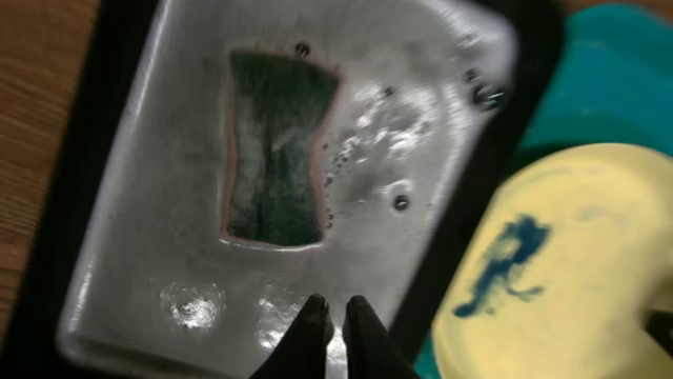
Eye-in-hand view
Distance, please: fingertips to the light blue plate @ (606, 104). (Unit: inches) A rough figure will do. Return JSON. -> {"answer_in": 8}
